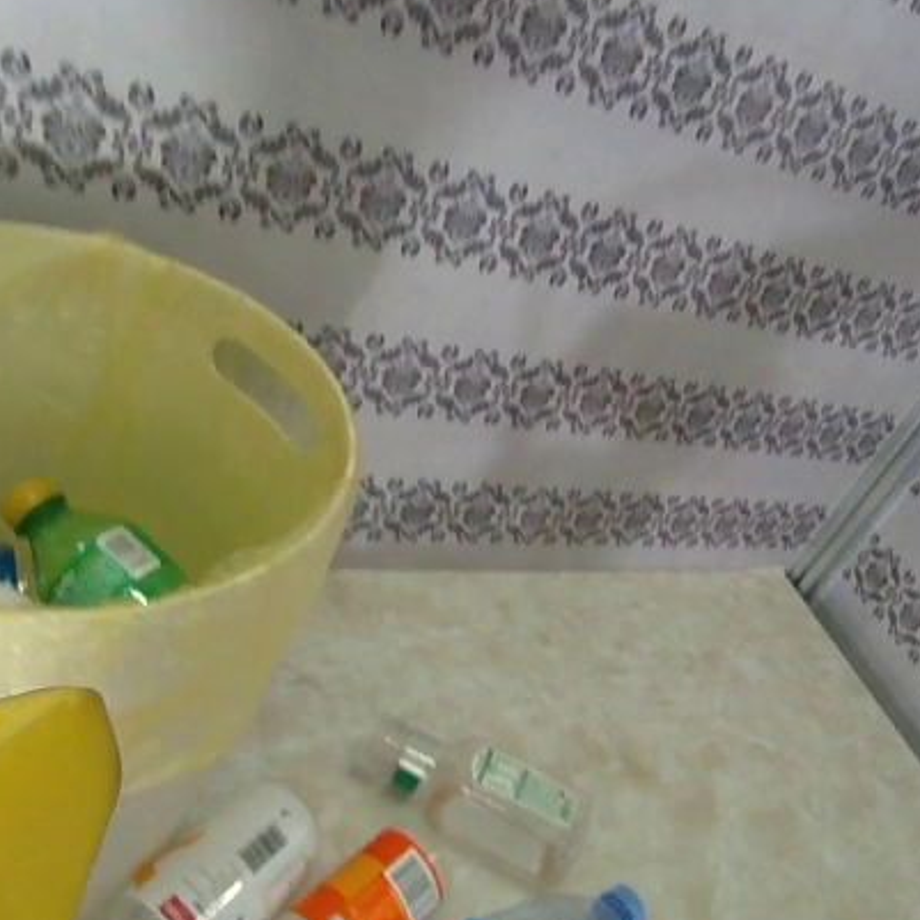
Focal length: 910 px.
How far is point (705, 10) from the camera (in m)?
0.582
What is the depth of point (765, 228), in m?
0.720
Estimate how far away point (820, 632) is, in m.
1.001
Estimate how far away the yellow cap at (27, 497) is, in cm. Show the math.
Real size: about 3.0 cm
Opposite edges: (2, 517), (47, 482)
Apparent size = sqrt((47 - 2)^2 + (517 - 482)^2) = 57 px
Depth = focal length * real size / apparent size = 910 * 3.0 / 57 = 47.9 cm
